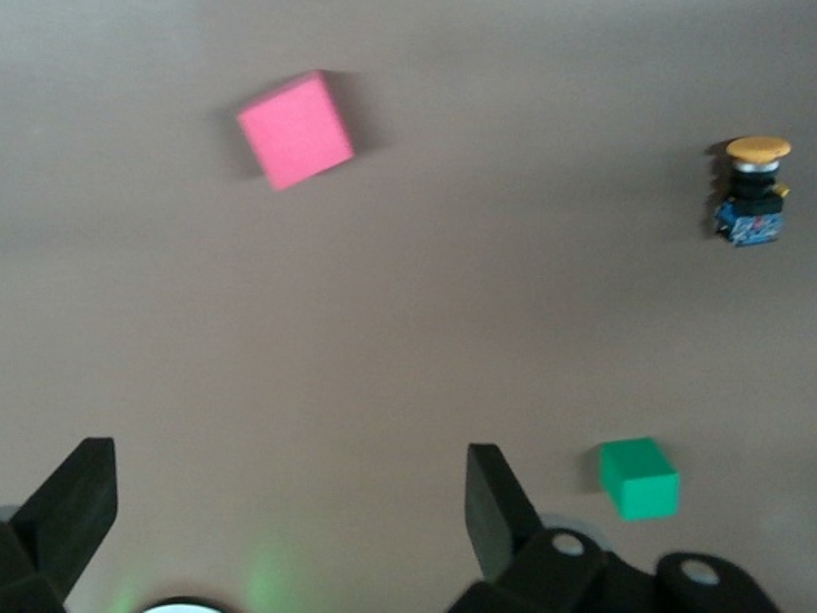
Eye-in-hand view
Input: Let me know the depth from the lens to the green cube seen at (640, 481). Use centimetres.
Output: 53.1 centimetres
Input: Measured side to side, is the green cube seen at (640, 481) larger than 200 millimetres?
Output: no
